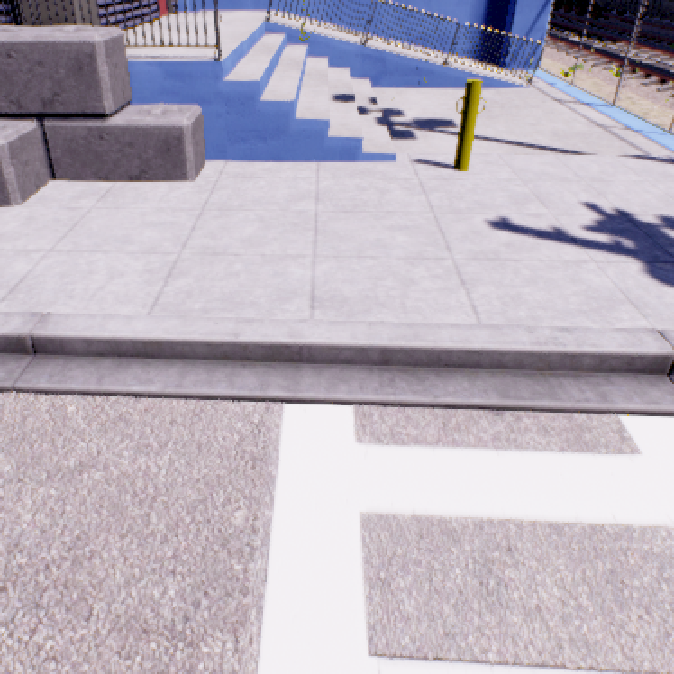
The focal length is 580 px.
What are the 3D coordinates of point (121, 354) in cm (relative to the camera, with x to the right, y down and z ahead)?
(-176, 13, 452)

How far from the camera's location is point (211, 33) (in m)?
10.8

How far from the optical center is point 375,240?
618cm

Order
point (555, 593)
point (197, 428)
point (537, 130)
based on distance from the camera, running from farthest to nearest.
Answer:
point (537, 130) > point (197, 428) > point (555, 593)

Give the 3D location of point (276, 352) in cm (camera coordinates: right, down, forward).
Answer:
(-50, 11, 454)

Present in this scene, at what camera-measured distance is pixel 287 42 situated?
13381 millimetres

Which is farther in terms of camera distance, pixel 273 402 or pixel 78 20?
pixel 78 20

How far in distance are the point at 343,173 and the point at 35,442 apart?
18.5 ft

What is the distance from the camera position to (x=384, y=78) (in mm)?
13918

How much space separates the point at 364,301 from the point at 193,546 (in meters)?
2.59

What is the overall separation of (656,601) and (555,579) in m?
0.48

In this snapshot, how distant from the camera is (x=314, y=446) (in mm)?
3949

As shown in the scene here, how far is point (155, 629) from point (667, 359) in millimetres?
4018

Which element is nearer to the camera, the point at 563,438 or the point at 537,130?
the point at 563,438

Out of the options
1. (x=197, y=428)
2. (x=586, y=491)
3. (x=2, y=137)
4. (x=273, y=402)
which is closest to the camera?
(x=586, y=491)

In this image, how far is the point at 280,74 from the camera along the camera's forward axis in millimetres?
9902

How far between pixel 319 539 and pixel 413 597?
1.90ft

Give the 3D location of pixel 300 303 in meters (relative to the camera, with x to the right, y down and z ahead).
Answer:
(-0.34, -0.30, 5.01)

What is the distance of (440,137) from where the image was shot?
10.2 meters

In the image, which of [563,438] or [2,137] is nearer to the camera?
[563,438]

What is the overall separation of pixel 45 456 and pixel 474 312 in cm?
350

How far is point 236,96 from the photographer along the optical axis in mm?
7963

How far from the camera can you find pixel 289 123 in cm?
820
